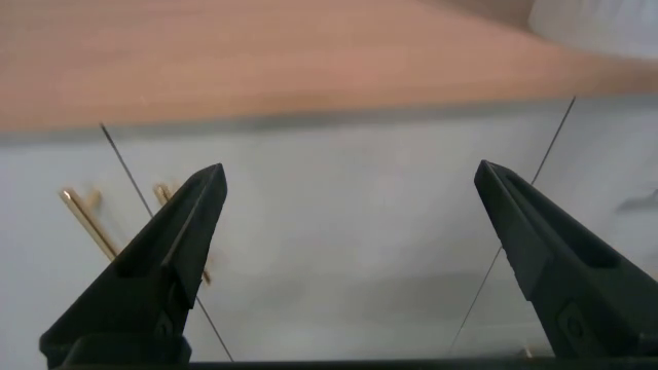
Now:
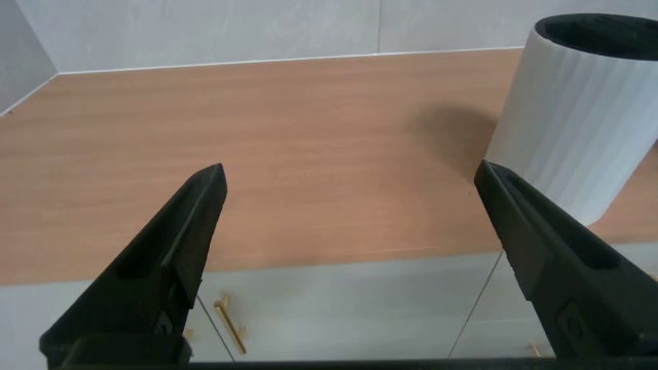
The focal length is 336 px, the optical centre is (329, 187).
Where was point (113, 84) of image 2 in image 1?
out of view
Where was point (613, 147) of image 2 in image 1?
out of view
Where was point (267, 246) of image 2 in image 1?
[230, 77]
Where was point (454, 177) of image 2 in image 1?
[494, 30]
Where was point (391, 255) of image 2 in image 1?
[416, 89]
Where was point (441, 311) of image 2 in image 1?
[474, 228]
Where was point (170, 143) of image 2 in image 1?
[120, 15]
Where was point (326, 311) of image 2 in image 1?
[320, 217]
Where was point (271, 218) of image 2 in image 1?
[241, 58]
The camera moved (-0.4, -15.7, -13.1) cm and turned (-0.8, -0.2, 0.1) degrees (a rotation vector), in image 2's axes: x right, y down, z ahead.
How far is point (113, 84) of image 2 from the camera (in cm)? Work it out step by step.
Match in image 1: out of view, so can't triangulate
Estimated depth ≈ 75.2 cm
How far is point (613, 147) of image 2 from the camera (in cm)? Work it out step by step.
Match in image 1: out of view, so can't triangulate
Estimated depth ≈ 32.8 cm
